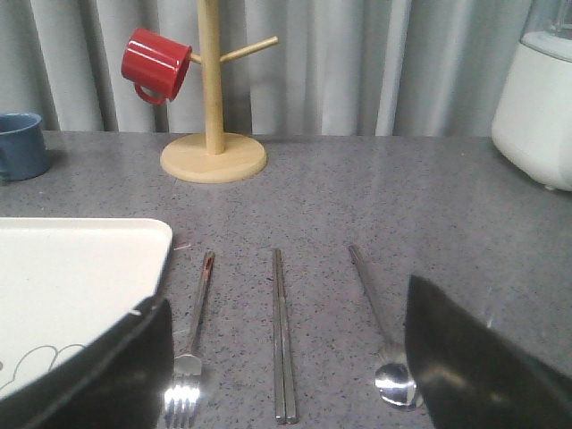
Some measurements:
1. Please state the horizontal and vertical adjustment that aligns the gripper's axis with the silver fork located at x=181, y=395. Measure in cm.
The sideways and vertical offset from the gripper's axis to the silver fork located at x=181, y=395 is 7.5 centimeters left and 16.2 centimeters down.
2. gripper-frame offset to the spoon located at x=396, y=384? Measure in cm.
The TCP reaches the spoon located at x=396, y=384 after a tool-frame translation of 7.8 centimeters right, 16.4 centimeters down and 15.8 centimeters forward.
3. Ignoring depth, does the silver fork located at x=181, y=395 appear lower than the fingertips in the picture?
Yes.
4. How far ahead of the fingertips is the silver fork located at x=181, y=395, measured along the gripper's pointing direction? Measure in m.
Along the gripper's pointing direction, the silver fork located at x=181, y=395 lies ahead of the fingertips by 0.143 meters.
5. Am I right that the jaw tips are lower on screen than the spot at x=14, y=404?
No.
